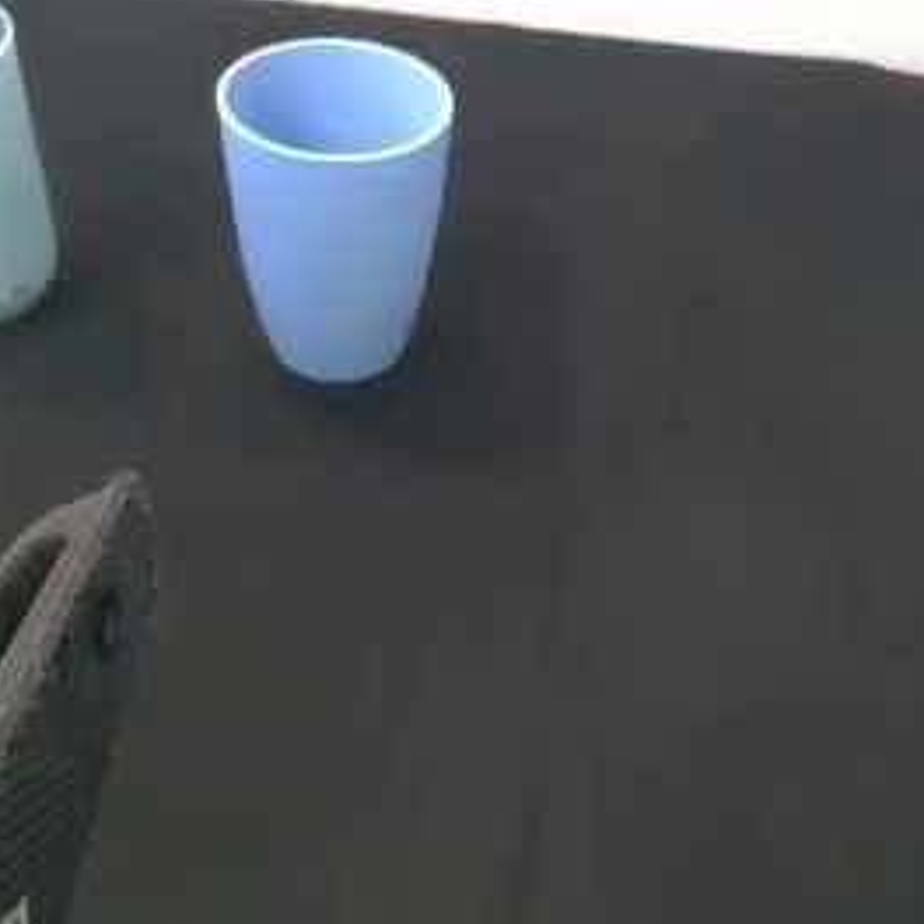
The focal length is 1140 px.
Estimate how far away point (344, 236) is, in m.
0.38
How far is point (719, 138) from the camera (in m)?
0.58
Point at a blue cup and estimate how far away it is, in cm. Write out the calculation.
Pixel: (334, 204)
Opposite edges: (336, 40), (336, 383)
Span in the image = 383 - 40 = 343 px
Real span ≈ 12.0 cm
Distance = focal length × real span / span in the image = 1140 × 12.0 / 343 = 39.9 cm
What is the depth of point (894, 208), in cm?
55.5
